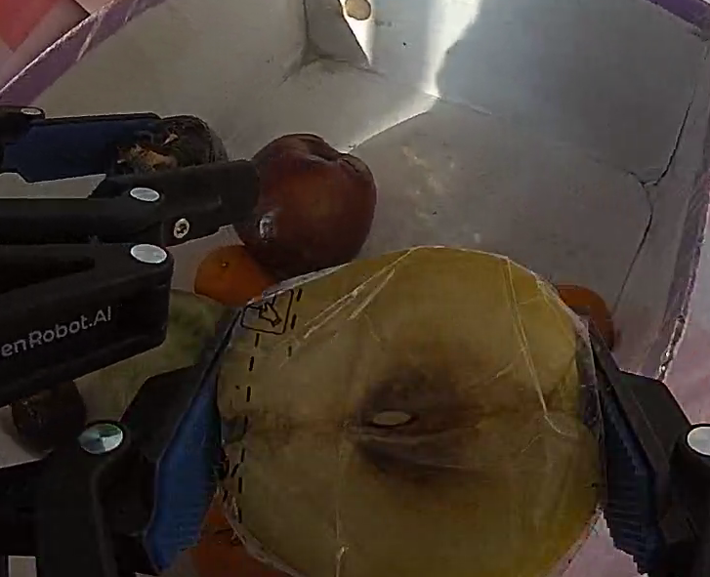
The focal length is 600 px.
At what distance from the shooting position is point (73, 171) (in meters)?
0.17

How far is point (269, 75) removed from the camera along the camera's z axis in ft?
1.15

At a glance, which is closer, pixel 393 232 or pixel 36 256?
pixel 36 256

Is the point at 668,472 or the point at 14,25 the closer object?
the point at 668,472

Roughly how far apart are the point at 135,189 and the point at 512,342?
0.09 m

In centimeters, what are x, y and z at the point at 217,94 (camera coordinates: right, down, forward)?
(-8.0, -10.8, 32.3)

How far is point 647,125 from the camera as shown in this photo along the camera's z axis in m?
0.27

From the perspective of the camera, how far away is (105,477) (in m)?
0.07

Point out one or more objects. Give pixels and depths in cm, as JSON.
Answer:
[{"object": "yellow plastic-wrapped pear", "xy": [412, 432], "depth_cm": 8.6}]

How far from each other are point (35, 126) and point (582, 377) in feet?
0.51

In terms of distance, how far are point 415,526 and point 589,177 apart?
0.27 metres

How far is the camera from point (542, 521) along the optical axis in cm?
8.0

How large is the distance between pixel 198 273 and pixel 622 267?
20.0cm

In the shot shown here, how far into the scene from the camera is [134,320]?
0.335 ft

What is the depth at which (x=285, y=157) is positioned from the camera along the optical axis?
257 mm

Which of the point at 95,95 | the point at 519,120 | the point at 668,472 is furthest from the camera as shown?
the point at 519,120

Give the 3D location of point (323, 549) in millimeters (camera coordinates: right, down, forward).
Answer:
(-5, 40, 85)

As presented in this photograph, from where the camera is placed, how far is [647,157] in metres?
0.28
